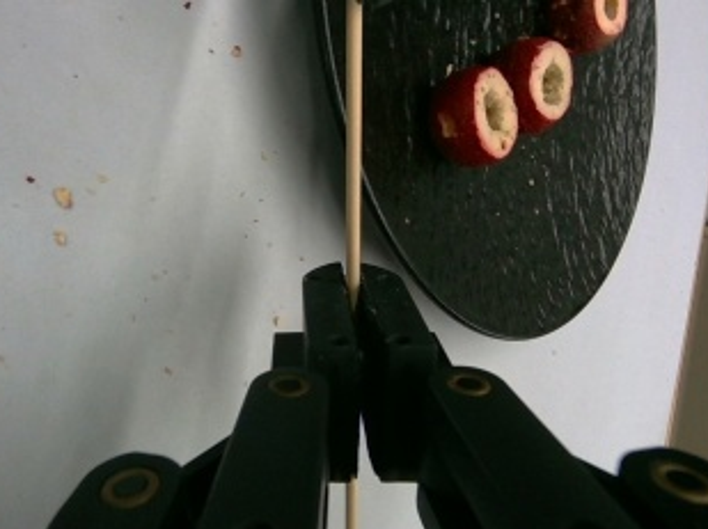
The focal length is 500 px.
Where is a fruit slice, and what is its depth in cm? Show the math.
Position in the image: (473, 108)
Opposite edges: (474, 67), (474, 163)
Apparent span = 163 - 67 = 96 px
Real span: about 2.7 cm
Depth = focal length * real span / apparent span = 500 * 2.7 / 96 = 14.1 cm
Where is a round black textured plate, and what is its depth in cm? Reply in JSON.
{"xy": [507, 232], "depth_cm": 18.1}
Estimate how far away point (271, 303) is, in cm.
13.4
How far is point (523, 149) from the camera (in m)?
0.191
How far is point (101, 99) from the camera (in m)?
0.103
